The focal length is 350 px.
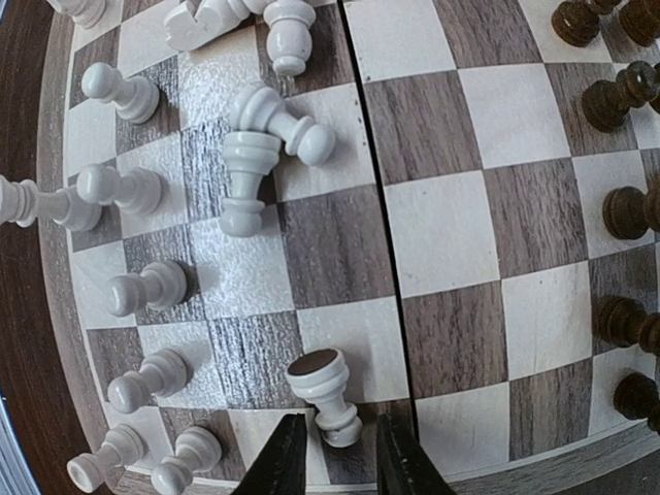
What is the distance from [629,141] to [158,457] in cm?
20.2

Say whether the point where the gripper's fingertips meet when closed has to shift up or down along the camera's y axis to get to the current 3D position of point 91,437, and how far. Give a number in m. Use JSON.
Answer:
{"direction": "down", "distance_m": 0.032}

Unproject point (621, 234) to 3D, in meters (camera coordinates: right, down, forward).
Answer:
(0.083, -0.003, 0.078)

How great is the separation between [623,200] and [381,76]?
79 mm

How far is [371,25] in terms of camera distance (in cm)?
9.2

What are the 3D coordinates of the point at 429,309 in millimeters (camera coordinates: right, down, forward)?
(26, 18, 92)

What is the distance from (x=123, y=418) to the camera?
110 mm

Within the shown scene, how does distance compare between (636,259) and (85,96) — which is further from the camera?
(85,96)

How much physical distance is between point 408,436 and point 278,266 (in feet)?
0.189

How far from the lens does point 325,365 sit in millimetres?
84

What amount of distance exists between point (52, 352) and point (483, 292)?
213 mm

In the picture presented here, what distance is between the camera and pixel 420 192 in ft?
0.300

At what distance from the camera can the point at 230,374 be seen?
10.1 centimetres

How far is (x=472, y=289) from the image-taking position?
0.090m

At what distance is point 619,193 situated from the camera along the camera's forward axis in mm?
77

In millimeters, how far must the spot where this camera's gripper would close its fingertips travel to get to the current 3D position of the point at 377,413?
12

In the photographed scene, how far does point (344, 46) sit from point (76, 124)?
110 millimetres

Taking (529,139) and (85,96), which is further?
(85,96)

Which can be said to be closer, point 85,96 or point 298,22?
point 298,22

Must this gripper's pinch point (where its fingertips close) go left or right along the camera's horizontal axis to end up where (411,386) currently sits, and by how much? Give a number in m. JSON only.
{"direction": "right", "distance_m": 0.020}

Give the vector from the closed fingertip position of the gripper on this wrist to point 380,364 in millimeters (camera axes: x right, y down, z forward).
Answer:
(11, -21, 2)

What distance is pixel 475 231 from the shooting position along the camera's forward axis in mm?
89

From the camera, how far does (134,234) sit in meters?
0.106

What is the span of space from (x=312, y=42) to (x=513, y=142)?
66mm

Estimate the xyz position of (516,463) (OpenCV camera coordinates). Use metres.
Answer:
(0.059, 0.071, 0.088)
